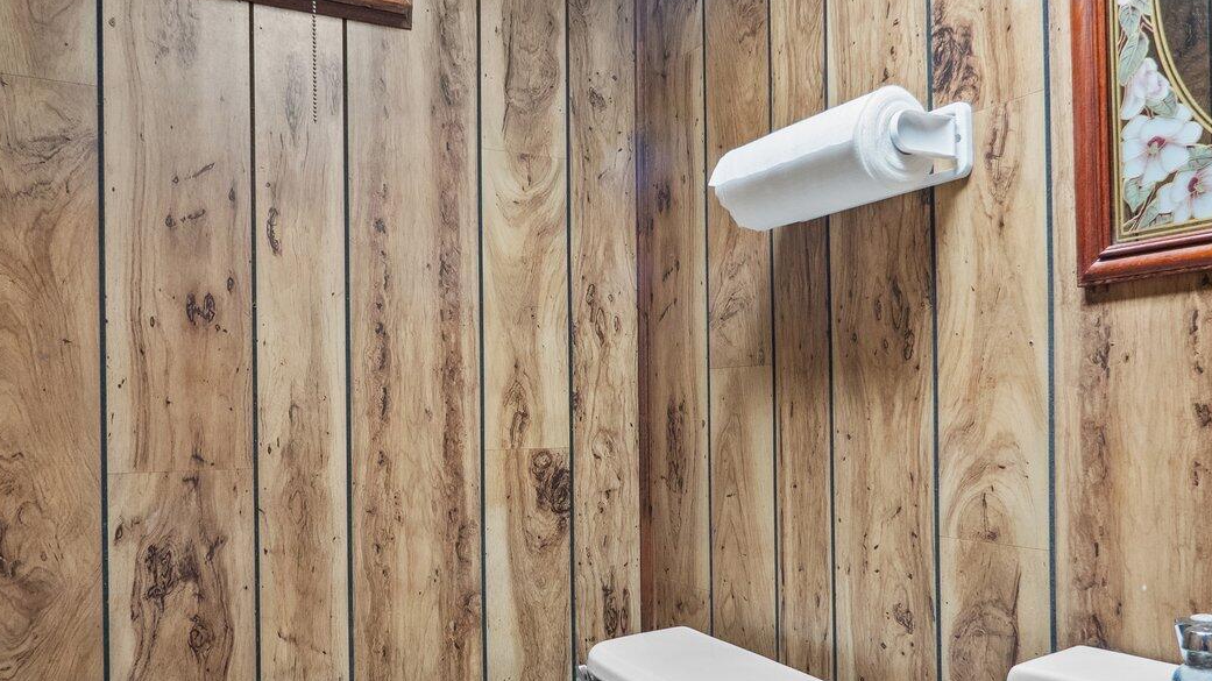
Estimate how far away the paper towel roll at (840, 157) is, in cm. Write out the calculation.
Endpoints: (709, 185), (973, 116)
Actual size ≈ 34.7 cm
Apparent size = √((973 − 709)² + (185 − 116)²) = 273 px
Focal length ≈ 960 px
Depth = focal length × actual size / apparent size = 960 × 34.7 / 273 = 122.0 cm
